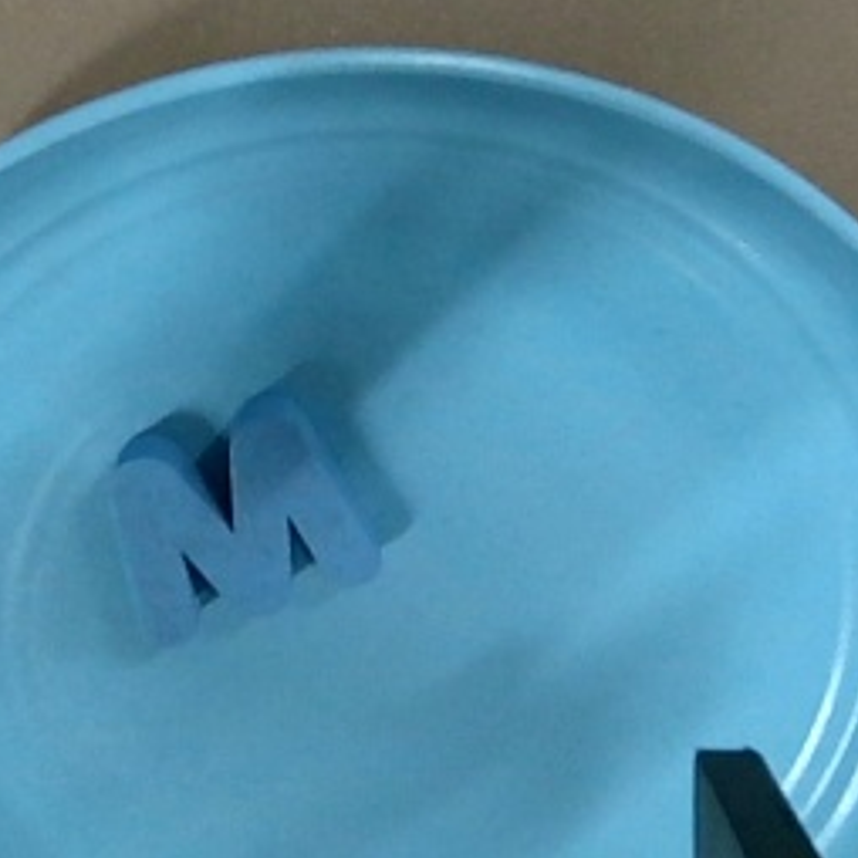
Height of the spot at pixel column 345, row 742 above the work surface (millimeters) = 0
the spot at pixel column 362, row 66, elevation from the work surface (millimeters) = 26
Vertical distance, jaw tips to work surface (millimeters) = 49
